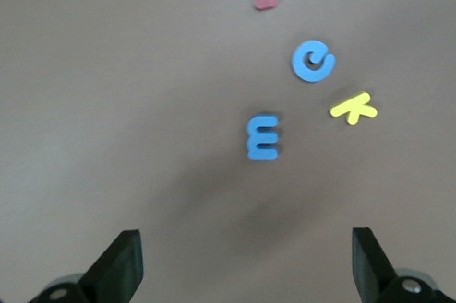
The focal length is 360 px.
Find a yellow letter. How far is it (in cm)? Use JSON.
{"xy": [354, 108], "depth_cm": 28.5}
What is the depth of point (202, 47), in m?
0.281
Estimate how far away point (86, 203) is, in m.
0.303
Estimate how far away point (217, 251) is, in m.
0.313
